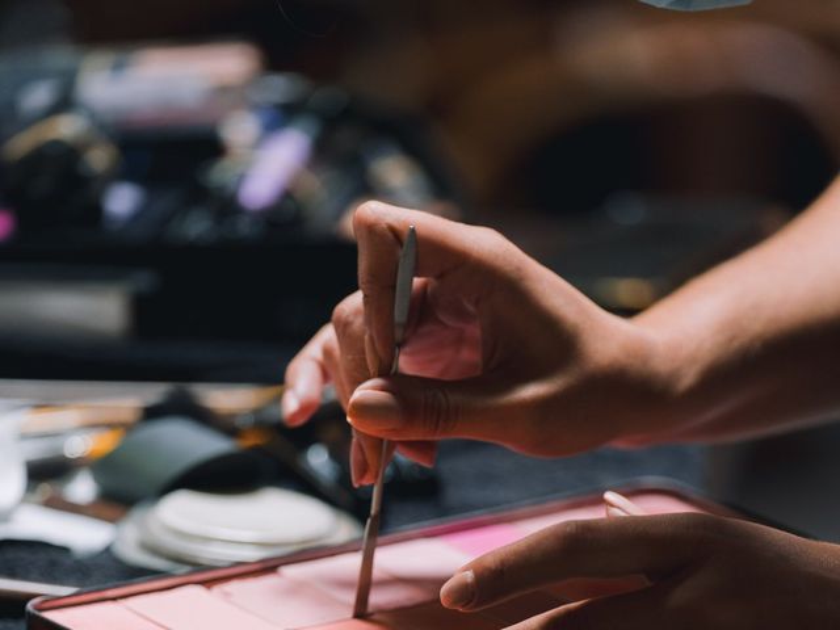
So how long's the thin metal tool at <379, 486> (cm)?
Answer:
Roughly 14.3 centimetres at its longest.
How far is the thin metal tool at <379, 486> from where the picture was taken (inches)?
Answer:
The thin metal tool at <379, 486> sits about 27.7 inches away.
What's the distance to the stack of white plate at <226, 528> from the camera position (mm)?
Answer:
Close to 802 millimetres.
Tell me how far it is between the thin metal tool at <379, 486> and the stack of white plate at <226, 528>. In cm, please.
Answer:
12.2 centimetres
